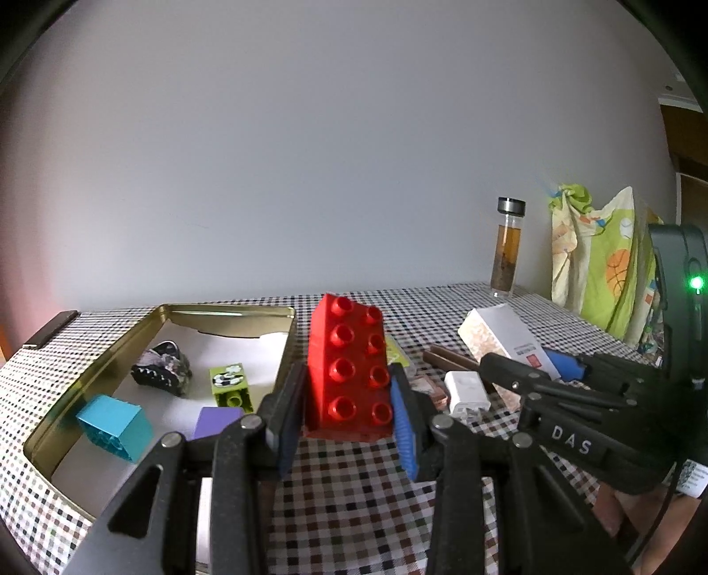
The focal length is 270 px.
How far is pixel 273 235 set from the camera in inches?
17.67

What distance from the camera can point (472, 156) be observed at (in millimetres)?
460

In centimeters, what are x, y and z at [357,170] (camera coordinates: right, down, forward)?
(2.0, -22.9, 43.1)

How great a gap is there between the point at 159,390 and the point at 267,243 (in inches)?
12.24

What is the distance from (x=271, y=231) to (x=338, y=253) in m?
0.127

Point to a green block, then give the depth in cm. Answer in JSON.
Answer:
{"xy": [230, 383], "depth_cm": 19.2}

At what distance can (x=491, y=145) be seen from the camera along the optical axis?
457 millimetres

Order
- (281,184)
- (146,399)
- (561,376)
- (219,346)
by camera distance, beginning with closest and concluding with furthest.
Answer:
(561,376) < (146,399) < (219,346) < (281,184)

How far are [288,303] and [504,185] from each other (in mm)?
531

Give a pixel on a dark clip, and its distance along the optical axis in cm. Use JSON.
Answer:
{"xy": [162, 367], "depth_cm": 20.2}

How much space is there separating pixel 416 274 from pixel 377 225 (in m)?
0.128

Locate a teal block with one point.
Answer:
(113, 427)

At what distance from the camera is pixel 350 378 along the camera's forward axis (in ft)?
0.324

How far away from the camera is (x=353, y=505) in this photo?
0.135m

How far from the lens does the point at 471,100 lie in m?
0.406

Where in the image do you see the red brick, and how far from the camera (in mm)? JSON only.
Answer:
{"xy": [350, 372], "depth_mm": 102}

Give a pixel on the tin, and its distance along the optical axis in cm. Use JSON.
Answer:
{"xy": [177, 310], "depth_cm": 29.7}

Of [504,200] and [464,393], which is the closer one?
[464,393]

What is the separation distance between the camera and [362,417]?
0.307 ft

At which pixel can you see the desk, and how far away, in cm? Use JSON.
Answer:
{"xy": [354, 496], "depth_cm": 14.1}

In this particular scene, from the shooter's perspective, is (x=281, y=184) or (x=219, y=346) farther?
(x=281, y=184)

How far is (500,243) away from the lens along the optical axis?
0.471 meters

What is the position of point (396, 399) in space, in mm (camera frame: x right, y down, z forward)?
(19, 37, 96)
